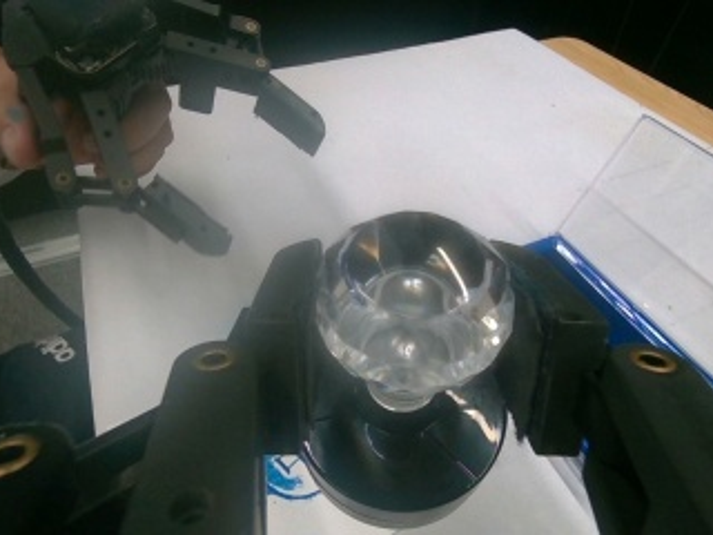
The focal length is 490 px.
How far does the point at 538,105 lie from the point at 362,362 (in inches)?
17.46

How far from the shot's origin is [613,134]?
42.0cm

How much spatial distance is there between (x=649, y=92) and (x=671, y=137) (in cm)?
33.0

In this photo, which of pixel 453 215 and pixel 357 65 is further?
pixel 357 65

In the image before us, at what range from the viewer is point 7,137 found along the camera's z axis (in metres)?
0.201

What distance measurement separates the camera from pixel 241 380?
2.63 inches

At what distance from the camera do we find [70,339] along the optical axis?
33.7 centimetres

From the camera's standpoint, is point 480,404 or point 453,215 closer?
point 480,404

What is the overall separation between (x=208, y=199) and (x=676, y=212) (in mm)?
305

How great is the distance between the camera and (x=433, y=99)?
455 millimetres

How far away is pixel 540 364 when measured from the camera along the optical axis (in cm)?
7.7

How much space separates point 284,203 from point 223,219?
1.69 inches

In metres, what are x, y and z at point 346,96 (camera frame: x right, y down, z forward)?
(-0.009, -0.159, 0.453)

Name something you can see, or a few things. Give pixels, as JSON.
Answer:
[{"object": "stamp", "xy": [411, 299]}]

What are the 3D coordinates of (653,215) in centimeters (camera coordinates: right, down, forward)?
(19.8, -3.5, 31.8)

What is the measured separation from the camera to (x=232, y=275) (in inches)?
11.75

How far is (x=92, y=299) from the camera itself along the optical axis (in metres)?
0.283

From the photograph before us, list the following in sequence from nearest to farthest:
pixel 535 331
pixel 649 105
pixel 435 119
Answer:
pixel 535 331 < pixel 435 119 < pixel 649 105
